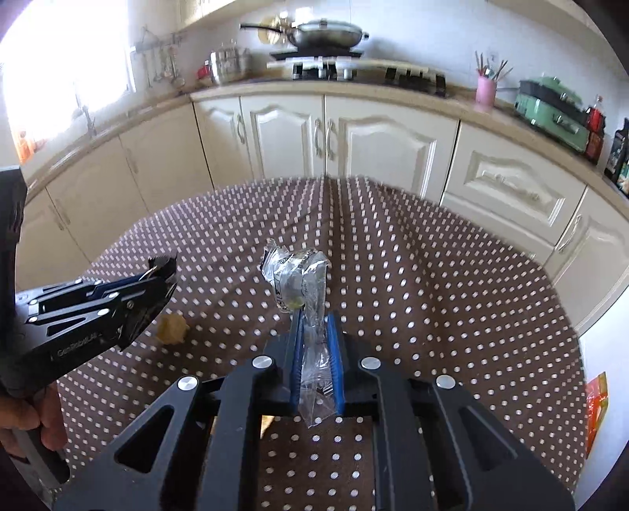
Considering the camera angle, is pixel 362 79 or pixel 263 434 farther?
pixel 362 79

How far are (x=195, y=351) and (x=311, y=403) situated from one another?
0.295ft

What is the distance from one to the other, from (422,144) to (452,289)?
0.55m

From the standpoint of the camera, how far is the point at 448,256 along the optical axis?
195mm

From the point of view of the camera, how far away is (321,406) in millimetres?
115

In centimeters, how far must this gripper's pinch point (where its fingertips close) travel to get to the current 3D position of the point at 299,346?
4.0

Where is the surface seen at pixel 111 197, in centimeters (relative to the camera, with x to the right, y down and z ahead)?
(-95.2, -28.1, 82.5)

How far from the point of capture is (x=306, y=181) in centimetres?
29.5

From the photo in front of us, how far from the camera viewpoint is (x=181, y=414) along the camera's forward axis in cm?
4.8

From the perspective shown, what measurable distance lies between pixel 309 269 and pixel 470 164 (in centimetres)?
61.9

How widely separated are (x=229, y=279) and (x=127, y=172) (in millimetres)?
1127

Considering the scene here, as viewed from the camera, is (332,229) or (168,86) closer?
(332,229)

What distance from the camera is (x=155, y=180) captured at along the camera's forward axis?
3.309 feet

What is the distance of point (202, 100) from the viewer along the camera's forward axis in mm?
929

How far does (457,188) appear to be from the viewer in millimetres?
574

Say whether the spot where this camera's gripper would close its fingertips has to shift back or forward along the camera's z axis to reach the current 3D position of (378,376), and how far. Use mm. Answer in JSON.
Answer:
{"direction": "back", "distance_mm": 61}

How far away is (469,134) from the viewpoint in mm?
459

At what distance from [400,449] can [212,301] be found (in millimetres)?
170

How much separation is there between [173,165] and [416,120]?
1.15 meters

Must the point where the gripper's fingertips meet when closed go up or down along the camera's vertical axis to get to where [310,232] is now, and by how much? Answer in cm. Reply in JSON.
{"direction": "up", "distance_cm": 5.8}

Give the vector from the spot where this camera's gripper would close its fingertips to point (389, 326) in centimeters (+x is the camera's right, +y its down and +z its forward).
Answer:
(5.1, 1.1, 2.5)

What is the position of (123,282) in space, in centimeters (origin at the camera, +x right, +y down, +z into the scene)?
(-14.5, 2.0, 14.3)

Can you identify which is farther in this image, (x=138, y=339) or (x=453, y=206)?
(x=453, y=206)

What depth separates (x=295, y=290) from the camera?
12.4 centimetres

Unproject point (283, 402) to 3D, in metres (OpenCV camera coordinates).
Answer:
(-0.009, 0.044, 0.063)

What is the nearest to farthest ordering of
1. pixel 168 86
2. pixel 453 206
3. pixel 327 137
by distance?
pixel 453 206 < pixel 327 137 < pixel 168 86

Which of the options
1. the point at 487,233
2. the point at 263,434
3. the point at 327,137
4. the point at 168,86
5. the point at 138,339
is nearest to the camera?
the point at 263,434
